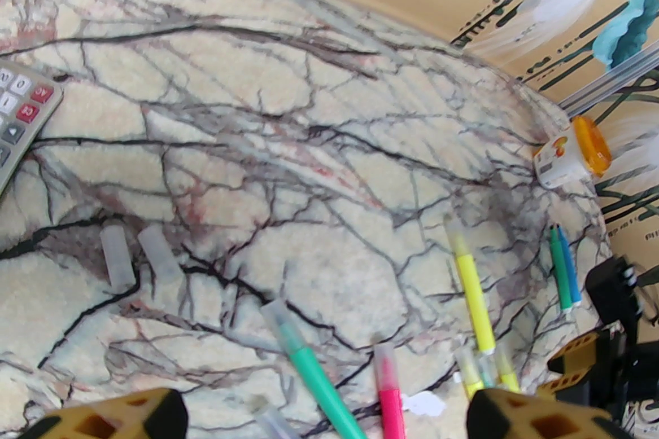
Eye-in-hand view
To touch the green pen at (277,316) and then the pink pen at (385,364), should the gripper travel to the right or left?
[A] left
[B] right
[B] right
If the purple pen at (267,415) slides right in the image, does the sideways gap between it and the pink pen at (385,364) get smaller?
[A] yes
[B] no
[A] yes
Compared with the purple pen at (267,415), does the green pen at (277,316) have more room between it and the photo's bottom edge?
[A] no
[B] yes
[B] yes
